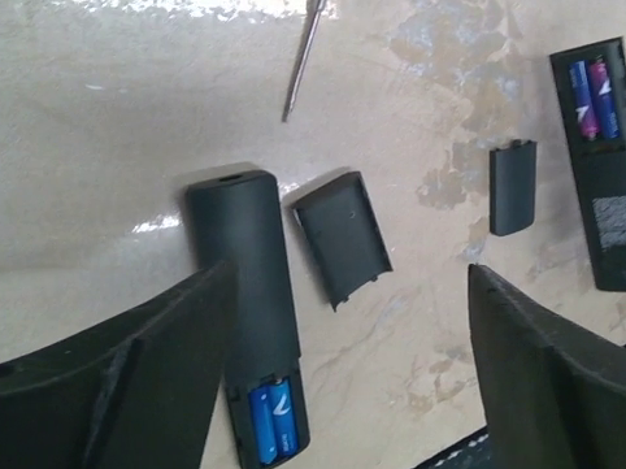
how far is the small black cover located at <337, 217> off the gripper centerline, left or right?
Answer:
For the small black cover located at <337, 217>: 0.5 in to the left.
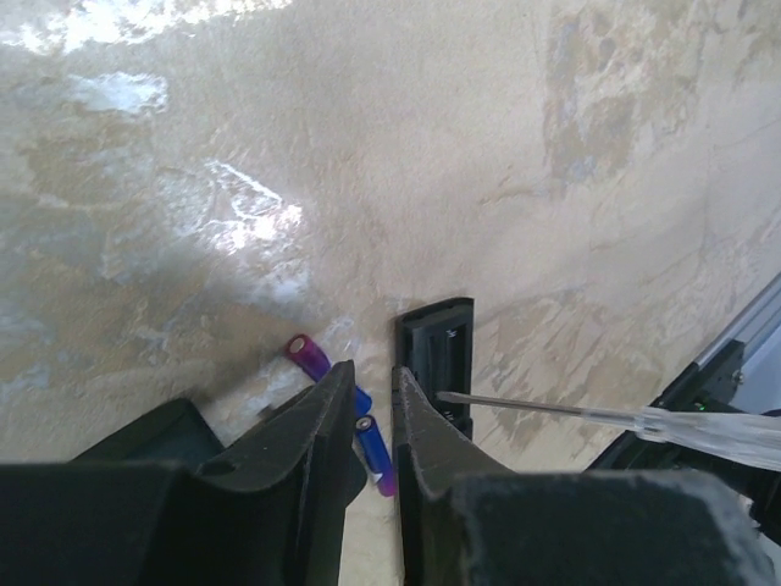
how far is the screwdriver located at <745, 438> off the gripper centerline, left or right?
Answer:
For the screwdriver located at <745, 438>: 3.9 in to the right.
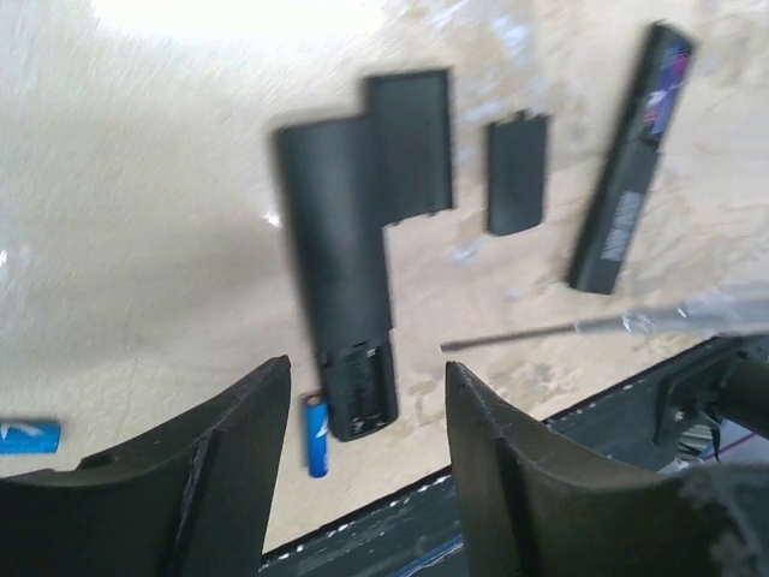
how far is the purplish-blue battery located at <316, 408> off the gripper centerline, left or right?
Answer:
For the purplish-blue battery located at <316, 408>: 1.0 in to the left.
